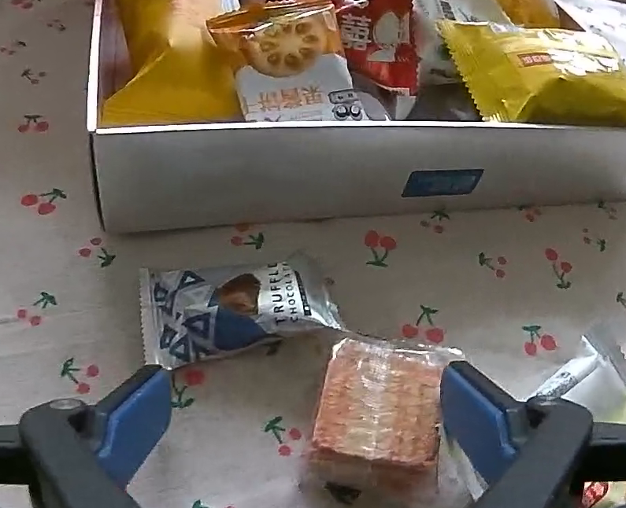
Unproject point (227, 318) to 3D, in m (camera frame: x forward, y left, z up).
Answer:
(0.174, 0.025, -0.020)

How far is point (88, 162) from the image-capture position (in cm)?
22.2

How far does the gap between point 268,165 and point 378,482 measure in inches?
4.13

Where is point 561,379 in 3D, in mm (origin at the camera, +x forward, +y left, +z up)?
(176, -81, -41)

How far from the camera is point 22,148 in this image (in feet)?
0.727

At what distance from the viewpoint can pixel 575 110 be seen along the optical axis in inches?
8.60

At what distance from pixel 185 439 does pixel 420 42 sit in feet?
0.602

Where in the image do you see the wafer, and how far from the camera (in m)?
(377, 416), 0.154 m

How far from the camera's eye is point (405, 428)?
0.498 feet

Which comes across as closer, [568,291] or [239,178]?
[239,178]

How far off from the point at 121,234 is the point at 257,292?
0.061 meters

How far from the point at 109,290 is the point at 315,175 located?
0.081m

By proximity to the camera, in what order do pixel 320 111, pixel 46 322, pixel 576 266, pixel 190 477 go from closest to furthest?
pixel 190 477 < pixel 46 322 < pixel 320 111 < pixel 576 266

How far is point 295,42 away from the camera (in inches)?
8.06

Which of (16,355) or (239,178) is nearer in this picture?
(16,355)

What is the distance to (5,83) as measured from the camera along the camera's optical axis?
24.2cm

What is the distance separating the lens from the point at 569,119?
8.68 inches

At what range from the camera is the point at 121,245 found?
0.201 meters
